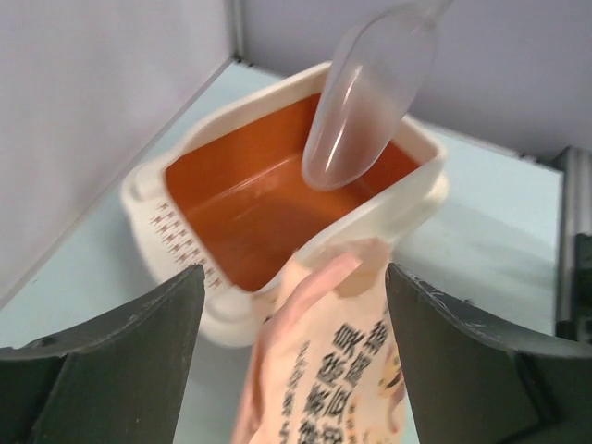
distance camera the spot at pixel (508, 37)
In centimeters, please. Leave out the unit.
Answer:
60.6
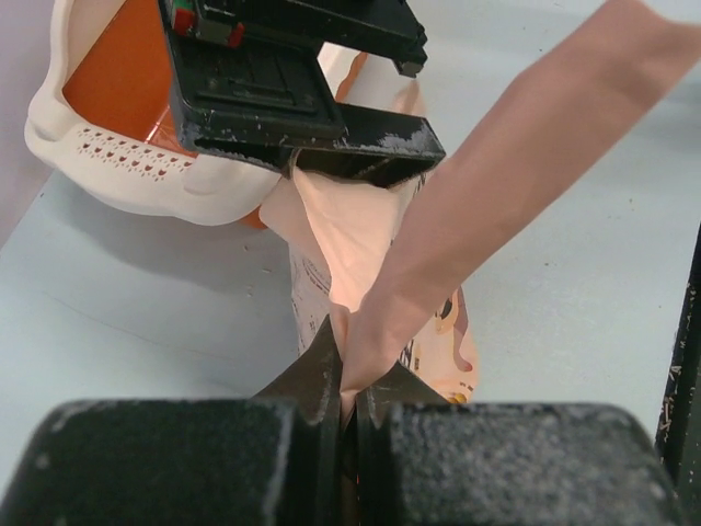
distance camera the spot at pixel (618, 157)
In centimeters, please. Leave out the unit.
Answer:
40.2
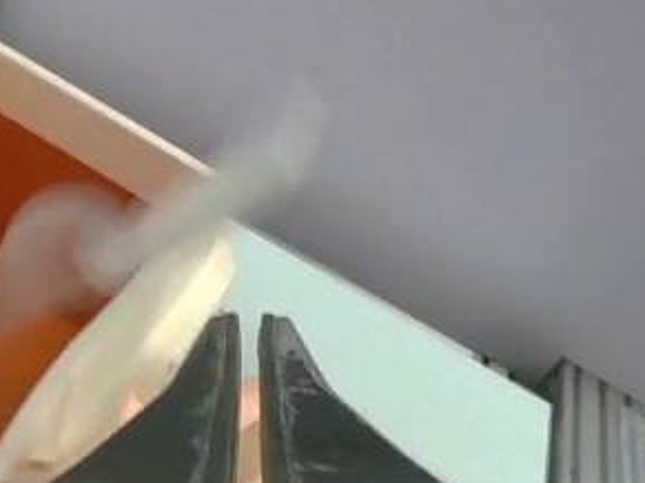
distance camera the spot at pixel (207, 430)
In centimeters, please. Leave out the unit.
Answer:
9.0
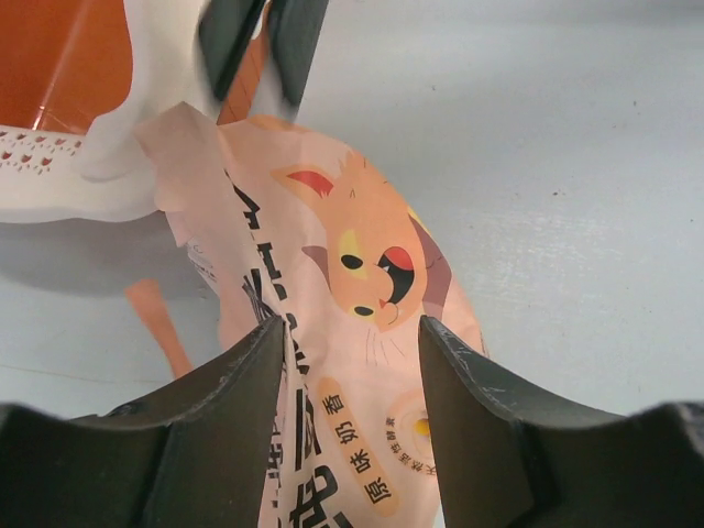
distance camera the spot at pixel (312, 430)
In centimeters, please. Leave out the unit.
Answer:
16.2
